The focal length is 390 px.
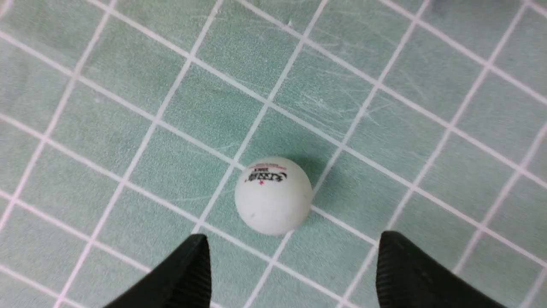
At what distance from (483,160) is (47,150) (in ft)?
0.817

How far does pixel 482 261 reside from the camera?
0.233 metres

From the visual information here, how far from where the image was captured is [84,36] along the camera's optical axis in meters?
0.212

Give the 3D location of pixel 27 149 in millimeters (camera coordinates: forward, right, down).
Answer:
(219, -143, -7)

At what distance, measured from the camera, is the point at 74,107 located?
21.7 cm

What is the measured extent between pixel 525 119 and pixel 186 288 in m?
0.216

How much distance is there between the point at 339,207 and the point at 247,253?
6.1 cm

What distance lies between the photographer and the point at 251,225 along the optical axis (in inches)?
7.60

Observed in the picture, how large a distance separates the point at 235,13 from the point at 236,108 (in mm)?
51

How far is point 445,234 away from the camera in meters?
0.230

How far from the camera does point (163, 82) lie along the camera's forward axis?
0.709 feet

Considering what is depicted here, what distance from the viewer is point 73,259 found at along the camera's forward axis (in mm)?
227

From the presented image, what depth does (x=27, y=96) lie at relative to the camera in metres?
0.215

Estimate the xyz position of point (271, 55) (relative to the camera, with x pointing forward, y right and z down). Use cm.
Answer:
(21.6, -0.6, -5.9)

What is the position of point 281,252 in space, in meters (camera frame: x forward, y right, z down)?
(0.230, 0.000, 0.054)

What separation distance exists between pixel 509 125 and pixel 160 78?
7.88 inches

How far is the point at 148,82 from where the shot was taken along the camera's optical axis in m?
0.215

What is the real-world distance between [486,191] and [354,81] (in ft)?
0.331
